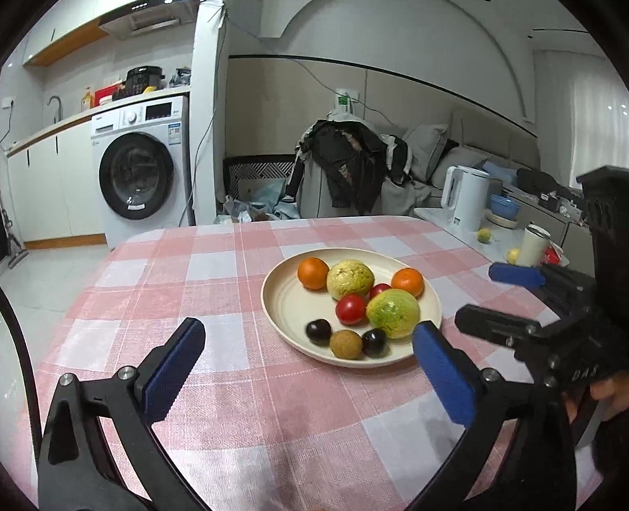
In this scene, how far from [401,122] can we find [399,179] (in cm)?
103.0

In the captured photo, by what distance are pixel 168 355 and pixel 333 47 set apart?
2177 millimetres

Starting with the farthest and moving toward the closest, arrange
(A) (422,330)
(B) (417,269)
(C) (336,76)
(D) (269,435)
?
1. (C) (336,76)
2. (B) (417,269)
3. (D) (269,435)
4. (A) (422,330)

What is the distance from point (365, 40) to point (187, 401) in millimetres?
2353

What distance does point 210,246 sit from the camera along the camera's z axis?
0.401 meters

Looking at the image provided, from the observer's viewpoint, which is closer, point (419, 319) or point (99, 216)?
point (419, 319)

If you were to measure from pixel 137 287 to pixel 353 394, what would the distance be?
30.4 centimetres

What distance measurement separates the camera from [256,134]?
168.1 centimetres

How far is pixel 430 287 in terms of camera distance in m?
0.274

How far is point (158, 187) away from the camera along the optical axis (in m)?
1.117

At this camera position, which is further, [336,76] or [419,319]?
[336,76]

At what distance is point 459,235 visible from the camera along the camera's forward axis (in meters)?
0.737

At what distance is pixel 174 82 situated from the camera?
985 mm

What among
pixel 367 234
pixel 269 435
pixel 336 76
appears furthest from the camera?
pixel 336 76

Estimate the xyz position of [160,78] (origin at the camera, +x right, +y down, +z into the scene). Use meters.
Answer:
(-1.106, -1.268, 1.189)

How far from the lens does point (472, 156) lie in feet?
4.551

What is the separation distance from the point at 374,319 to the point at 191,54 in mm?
2157

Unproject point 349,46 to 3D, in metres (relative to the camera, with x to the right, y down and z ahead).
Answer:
(0.298, -1.679, 1.460)

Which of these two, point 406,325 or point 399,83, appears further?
point 399,83

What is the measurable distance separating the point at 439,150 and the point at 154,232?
1669 millimetres

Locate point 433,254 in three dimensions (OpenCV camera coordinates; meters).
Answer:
(0.215, -0.002, 0.413)

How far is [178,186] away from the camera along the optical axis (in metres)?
1.175

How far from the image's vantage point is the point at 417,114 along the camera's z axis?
5.987 feet
